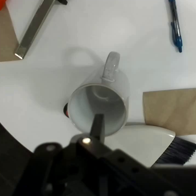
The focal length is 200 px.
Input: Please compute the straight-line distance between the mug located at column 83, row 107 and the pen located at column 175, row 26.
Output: 21.1cm
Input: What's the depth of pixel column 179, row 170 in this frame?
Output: 9.0cm
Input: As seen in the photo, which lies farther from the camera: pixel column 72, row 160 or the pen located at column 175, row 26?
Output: the pen located at column 175, row 26
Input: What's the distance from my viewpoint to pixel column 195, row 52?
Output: 34.7cm
